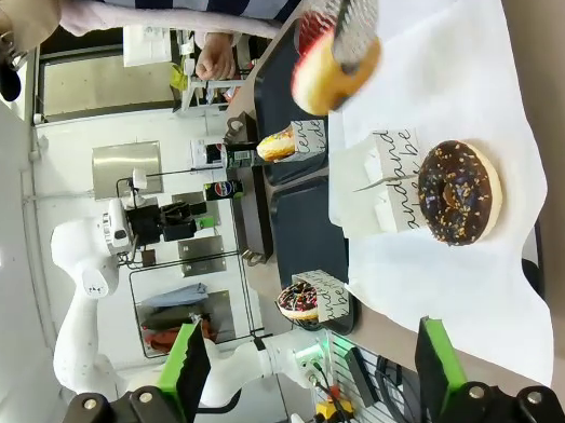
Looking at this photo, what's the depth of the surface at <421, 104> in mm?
372 mm
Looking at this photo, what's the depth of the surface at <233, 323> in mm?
3417 mm
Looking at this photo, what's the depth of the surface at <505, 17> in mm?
255 mm
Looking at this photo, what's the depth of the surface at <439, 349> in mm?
115 mm
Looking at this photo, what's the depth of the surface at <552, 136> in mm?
259 mm
